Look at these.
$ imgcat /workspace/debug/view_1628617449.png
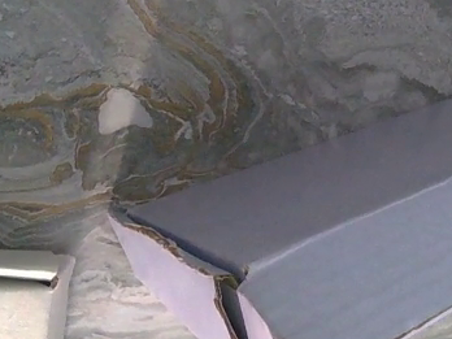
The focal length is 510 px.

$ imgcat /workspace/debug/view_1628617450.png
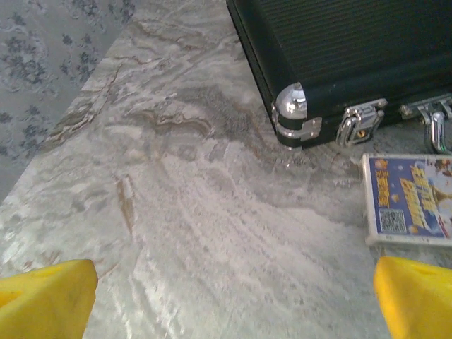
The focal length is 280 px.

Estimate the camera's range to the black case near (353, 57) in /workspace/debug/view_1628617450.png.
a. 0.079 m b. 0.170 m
b
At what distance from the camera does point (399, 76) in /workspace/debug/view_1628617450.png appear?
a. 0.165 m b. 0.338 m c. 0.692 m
a
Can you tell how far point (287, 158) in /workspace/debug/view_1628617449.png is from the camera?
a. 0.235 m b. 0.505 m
a
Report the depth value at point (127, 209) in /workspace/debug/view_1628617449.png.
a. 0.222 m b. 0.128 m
a
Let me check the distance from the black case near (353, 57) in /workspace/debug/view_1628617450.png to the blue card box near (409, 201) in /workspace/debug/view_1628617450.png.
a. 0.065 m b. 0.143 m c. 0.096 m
c
